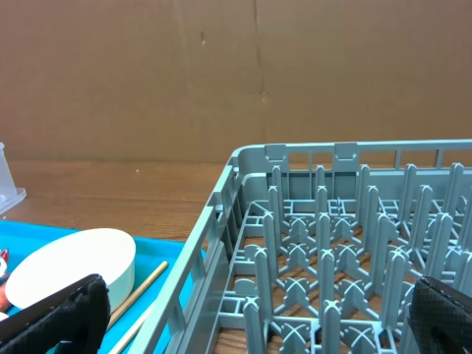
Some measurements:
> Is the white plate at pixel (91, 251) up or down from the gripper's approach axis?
Down.
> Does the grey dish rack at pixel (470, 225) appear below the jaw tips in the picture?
No.
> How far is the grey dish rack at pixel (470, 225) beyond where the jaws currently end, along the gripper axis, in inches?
8.4 inches.
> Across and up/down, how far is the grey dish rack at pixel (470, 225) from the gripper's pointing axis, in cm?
Right by 22.4 centimetres, down by 11.7 centimetres.
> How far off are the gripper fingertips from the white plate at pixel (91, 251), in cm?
31.7 centimetres.
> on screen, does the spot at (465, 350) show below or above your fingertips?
Below.
